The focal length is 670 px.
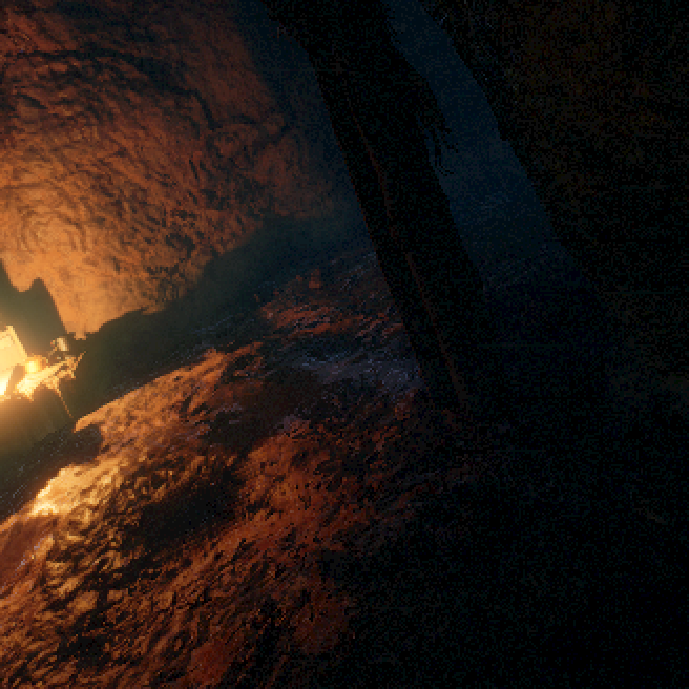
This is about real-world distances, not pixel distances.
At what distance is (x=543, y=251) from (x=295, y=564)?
409 cm

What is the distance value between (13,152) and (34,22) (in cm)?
151

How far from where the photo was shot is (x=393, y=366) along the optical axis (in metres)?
5.76

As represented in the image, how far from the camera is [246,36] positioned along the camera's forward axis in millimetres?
7707

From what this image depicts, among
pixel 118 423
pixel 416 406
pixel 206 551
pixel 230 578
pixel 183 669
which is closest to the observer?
pixel 183 669

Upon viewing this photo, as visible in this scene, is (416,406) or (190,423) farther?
(190,423)

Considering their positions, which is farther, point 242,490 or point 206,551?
point 242,490

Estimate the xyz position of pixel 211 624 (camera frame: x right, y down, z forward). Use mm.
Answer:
(-716, 1455, 3940)

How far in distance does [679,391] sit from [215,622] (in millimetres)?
2792

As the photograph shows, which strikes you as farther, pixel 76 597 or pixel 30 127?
pixel 30 127

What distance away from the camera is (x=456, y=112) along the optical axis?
930 centimetres

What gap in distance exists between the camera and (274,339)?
23.2 ft

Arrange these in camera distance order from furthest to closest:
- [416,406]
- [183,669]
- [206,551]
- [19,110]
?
[19,110]
[416,406]
[206,551]
[183,669]

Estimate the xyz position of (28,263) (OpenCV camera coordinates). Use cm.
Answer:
(-383, -100, 808)

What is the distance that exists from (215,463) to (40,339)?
434 centimetres

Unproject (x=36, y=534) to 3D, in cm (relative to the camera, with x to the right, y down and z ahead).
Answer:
(-226, 134, 526)

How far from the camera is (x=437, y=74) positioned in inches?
357

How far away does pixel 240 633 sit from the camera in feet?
12.2

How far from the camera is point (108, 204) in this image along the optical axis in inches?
315

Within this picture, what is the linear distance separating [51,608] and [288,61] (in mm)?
6465

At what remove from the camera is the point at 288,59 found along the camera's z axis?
323 inches

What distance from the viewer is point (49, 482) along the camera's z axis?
577cm

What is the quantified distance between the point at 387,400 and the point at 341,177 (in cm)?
480
